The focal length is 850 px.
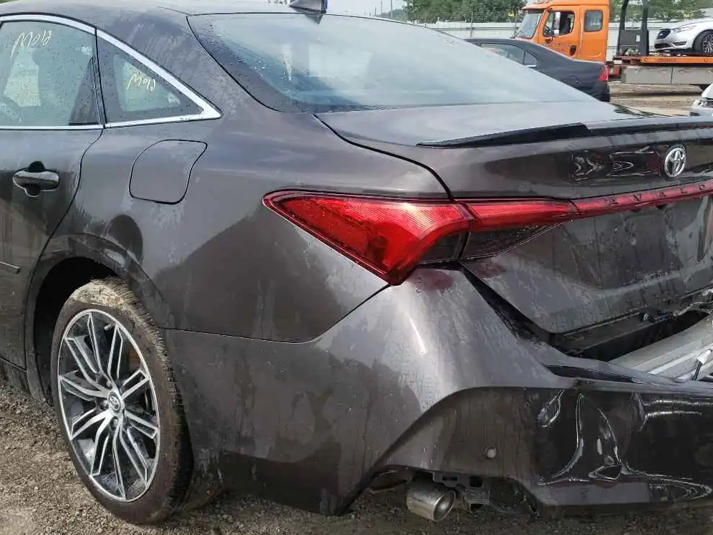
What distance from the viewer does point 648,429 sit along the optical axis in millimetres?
2055

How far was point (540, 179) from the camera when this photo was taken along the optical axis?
1955mm

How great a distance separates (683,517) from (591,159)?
4.37ft

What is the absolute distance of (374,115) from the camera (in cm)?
222

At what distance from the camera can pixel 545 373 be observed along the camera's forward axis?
1.91 m

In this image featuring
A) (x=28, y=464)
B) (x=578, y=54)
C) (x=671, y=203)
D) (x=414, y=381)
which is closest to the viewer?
(x=414, y=381)

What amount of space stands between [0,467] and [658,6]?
7980cm

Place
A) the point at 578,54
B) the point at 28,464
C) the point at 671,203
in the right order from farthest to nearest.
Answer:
the point at 578,54, the point at 28,464, the point at 671,203

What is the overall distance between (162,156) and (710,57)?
64.3ft

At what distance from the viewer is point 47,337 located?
2.82 metres

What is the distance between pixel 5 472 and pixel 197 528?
2.72ft

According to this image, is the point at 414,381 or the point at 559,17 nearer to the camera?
the point at 414,381

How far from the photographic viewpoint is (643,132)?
2209mm

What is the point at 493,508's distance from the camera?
6.39 ft

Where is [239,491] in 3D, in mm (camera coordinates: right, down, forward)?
(-307, 587, 2204)

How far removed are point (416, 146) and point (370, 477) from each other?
2.46ft

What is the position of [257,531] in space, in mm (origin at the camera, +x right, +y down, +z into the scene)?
(-306, 817, 2597)

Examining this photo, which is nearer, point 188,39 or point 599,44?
point 188,39

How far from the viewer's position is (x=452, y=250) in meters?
1.88

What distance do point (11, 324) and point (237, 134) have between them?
4.03ft

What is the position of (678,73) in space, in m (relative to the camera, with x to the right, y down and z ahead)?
(7.14, -4.29, 19.60)

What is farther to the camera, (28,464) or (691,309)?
(28,464)

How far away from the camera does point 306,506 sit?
207 centimetres
